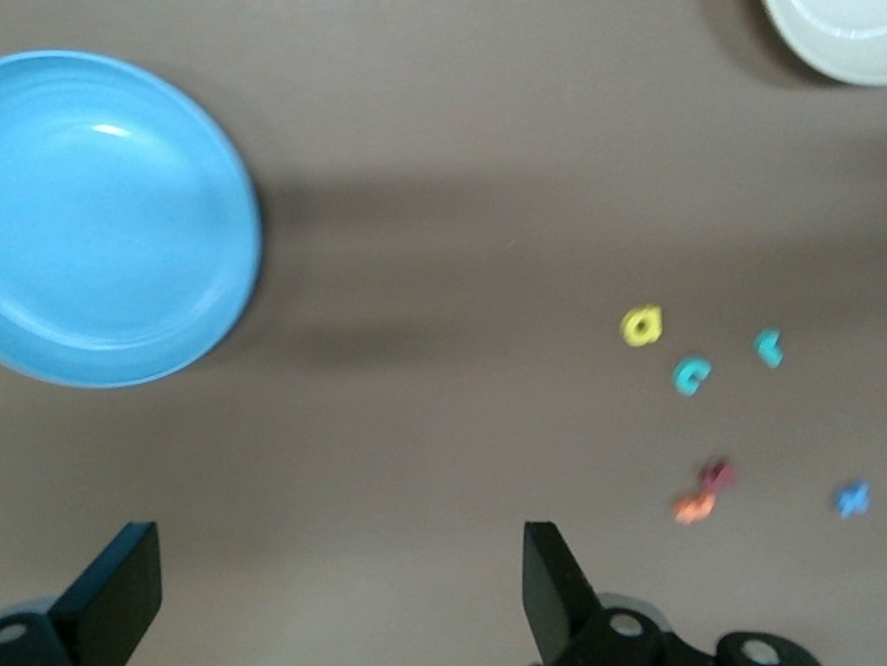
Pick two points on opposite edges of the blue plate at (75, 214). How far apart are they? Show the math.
True span ≈ 19.7 cm
Edges: (76, 53), (76, 386)
Apparent span = 386 - 53 = 333 px
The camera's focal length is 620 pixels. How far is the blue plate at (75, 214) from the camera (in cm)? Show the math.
Distance from the camera = focal length × true span / apparent span = 620 × 19.7 / 333 = 36.7 cm
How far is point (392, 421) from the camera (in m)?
0.447
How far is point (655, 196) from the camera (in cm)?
41.5
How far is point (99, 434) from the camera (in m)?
0.424
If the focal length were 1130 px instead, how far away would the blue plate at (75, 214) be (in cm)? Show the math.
Distance from the camera = focal length × true span / apparent span = 1130 × 19.7 / 333 = 66.8 cm
